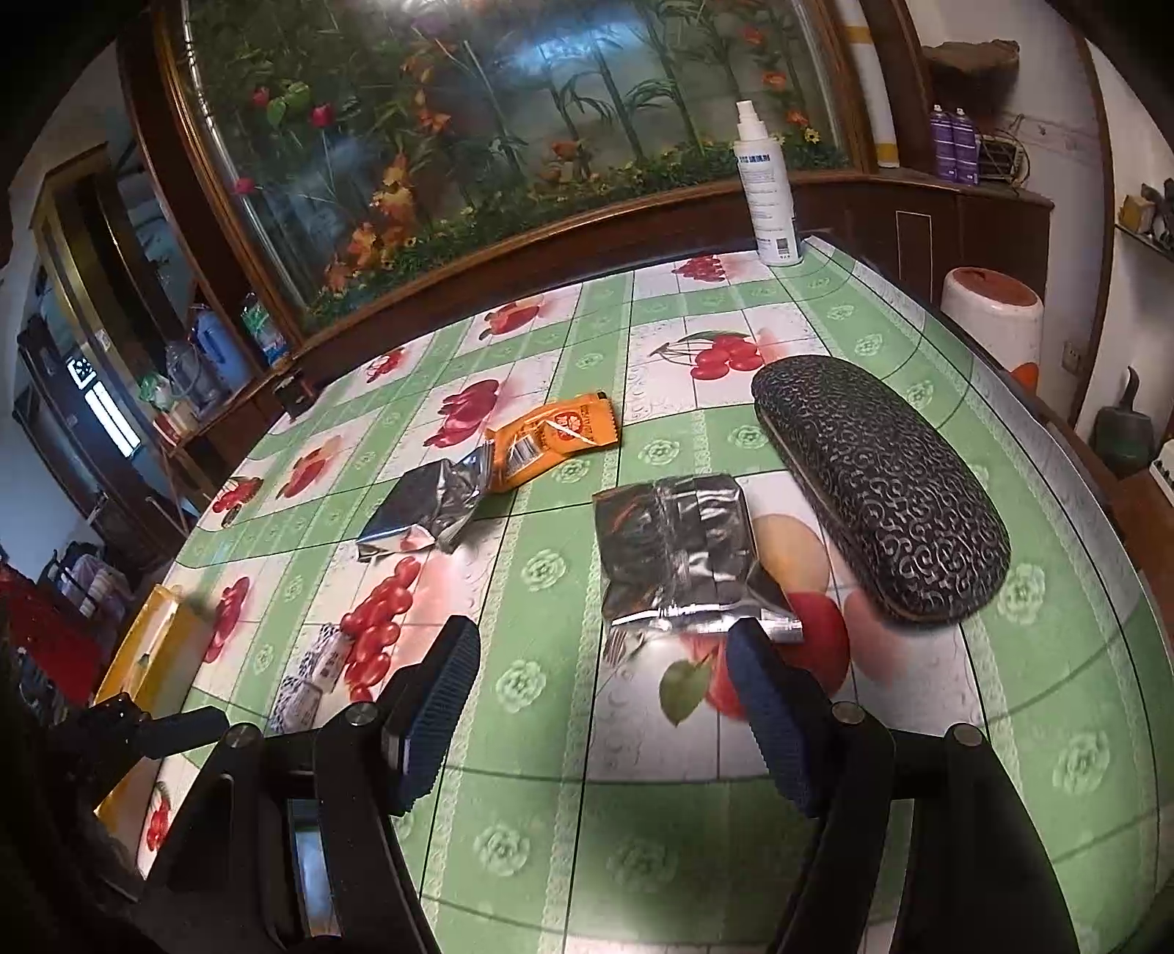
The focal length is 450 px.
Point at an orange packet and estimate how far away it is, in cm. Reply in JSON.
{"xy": [536, 442], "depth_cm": 25.9}
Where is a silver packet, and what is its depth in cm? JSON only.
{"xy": [679, 555], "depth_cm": 16.2}
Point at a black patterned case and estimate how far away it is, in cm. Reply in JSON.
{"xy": [919, 531], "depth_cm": 11.8}
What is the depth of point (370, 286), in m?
1.129
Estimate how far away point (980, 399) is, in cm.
14.6
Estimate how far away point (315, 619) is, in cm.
24.0
